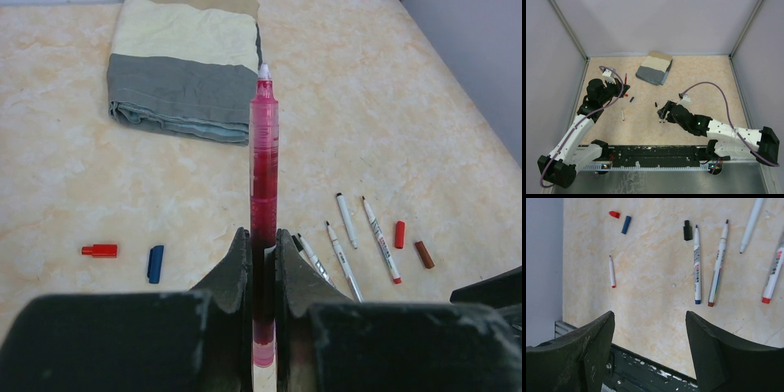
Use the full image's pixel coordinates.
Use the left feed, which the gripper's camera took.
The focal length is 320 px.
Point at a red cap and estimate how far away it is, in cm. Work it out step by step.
Position in the image: (99, 250)
Endpoints: (82, 250), (116, 250)
Apparent size = 116 − 82 = 34 px
True size ≈ 3.4 cm
Depth = focal length × true size / apparent size = 320 × 3.4 / 34 = 32.0 cm
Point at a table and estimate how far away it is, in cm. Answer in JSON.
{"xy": [408, 97], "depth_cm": 62.5}
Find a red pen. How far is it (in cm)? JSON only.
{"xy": [263, 163], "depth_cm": 10.0}
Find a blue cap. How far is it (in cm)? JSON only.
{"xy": [154, 265], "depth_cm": 34.7}
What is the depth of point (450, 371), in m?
0.030
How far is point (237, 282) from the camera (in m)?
0.085
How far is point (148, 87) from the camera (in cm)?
40.8
